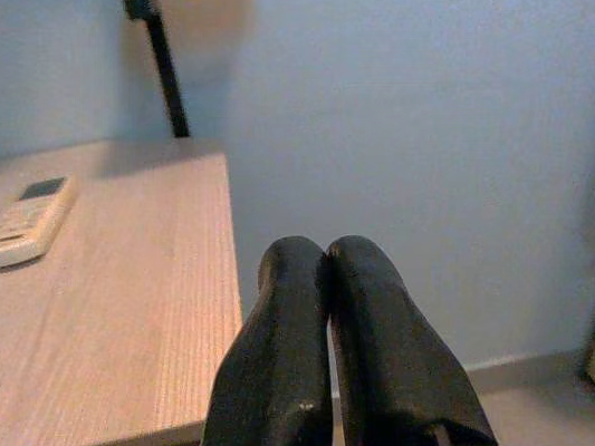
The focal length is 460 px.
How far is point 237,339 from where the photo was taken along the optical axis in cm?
7.0

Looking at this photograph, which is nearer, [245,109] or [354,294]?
[354,294]

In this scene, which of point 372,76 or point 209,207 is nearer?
point 209,207

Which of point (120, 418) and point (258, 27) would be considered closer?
point (120, 418)

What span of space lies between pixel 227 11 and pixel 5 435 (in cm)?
49.2

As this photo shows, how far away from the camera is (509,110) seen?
2.246ft

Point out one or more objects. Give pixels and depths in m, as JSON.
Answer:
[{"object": "table", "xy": [98, 325], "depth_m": 0.279}]

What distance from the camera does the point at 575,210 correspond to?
807 millimetres

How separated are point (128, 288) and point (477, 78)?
562mm

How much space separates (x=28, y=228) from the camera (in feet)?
1.233

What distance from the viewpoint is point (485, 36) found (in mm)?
621

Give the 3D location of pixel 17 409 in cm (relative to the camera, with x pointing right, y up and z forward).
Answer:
(-14.4, -9.6, 23.0)

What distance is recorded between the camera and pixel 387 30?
0.596 m

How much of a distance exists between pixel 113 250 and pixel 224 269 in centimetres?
10.7

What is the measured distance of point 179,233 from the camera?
369 mm

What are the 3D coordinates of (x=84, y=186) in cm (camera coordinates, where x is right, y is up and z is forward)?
(-23.2, 3.9, 49.1)

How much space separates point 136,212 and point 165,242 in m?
0.077

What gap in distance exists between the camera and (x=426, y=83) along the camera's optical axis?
2.100 feet
